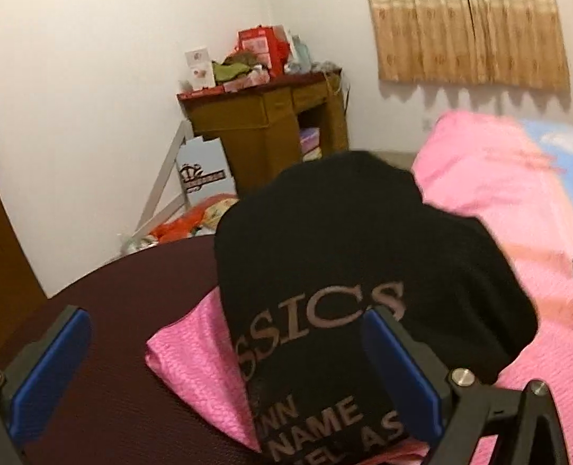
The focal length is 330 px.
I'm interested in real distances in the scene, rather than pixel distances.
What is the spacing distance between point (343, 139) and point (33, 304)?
7.334ft

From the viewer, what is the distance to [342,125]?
7.571ft

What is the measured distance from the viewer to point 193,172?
1774 mm

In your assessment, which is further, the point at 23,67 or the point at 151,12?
the point at 151,12

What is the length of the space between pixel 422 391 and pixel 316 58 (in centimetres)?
260.7

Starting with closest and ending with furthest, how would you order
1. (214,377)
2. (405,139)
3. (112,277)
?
(214,377), (112,277), (405,139)

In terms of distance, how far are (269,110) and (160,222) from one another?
857 millimetres

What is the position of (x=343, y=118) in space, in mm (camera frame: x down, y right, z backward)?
(-837, 448, -2306)

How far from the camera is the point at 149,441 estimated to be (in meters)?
0.241

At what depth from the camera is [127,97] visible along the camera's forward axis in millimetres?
1403

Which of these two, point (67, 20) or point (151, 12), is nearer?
point (67, 20)

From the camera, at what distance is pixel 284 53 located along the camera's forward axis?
6.788ft

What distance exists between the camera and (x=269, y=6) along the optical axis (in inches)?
86.44

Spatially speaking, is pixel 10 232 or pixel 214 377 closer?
pixel 214 377

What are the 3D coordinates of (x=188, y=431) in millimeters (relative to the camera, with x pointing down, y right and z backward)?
(189, -81, -254)

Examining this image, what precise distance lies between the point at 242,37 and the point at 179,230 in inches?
55.40

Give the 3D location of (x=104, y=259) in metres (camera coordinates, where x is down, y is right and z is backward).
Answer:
(0.147, -0.910, -1.455)

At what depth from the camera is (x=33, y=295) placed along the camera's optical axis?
3.548 feet

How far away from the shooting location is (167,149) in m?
1.678

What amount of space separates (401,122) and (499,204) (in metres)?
1.904

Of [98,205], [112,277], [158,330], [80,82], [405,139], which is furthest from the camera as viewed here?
[405,139]

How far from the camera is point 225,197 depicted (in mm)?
1760

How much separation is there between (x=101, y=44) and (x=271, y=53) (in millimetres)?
1134
